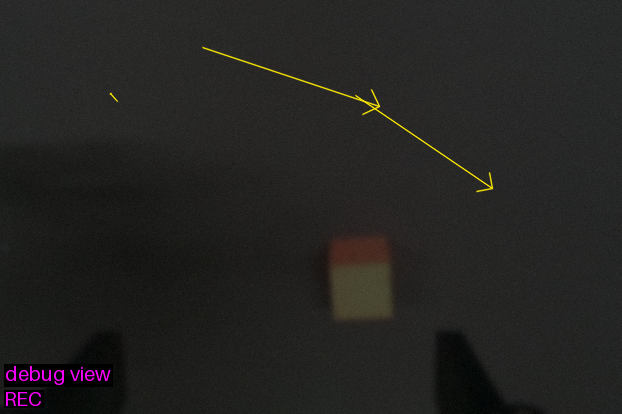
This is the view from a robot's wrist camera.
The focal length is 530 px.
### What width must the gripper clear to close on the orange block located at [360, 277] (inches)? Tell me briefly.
About 2.4 in across.

